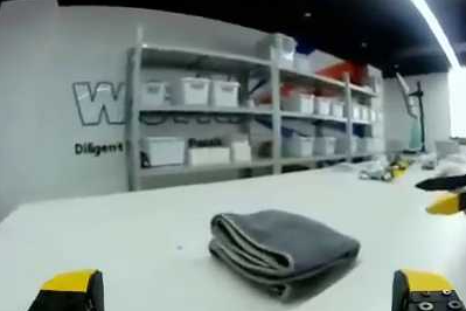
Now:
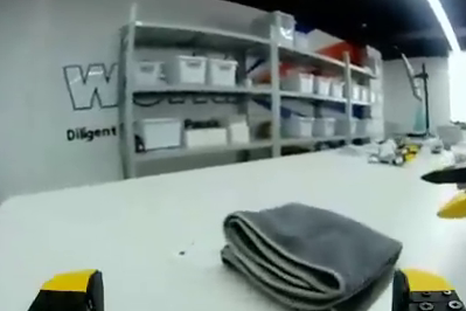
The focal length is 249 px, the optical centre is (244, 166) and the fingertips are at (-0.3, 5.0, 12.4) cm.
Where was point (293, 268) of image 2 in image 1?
[259, 253]
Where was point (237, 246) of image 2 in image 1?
[220, 239]
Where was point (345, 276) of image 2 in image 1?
[295, 258]
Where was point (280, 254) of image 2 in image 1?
[251, 243]
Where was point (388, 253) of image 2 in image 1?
[343, 247]
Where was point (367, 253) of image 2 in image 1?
[322, 245]
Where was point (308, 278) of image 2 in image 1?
[269, 260]
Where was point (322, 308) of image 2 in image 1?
[278, 282]
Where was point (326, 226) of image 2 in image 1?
[291, 225]
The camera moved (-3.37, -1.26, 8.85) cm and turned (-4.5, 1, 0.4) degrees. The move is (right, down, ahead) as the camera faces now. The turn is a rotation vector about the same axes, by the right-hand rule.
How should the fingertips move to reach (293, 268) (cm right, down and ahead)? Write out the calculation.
In image 1: (259, 253)
Lens distortion: too large to triangulate
Depth ~ 22.4 cm
Right of the camera ~ 4.8 cm
Down from the camera ~ 10.0 cm
From the fingertips = (right, down, depth) - fingertips = (4.8, 10.0, 22.4) - (-0.3, 5.0, 12.4) = (5.1, 5.0, 10.0) cm
Between the fingers? no
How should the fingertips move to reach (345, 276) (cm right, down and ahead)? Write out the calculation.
In image 1: (295, 258)
Lens distortion: too large to triangulate
Depth ~ 19.3 cm
Right of the camera ~ 9.0 cm
Down from the camera ~ 9.8 cm
From the fingertips = (right, down, depth) - fingertips = (9.0, 9.8, 19.3) - (-0.3, 5.0, 12.4) = (9.3, 4.8, 6.9) cm
Between the fingers? no
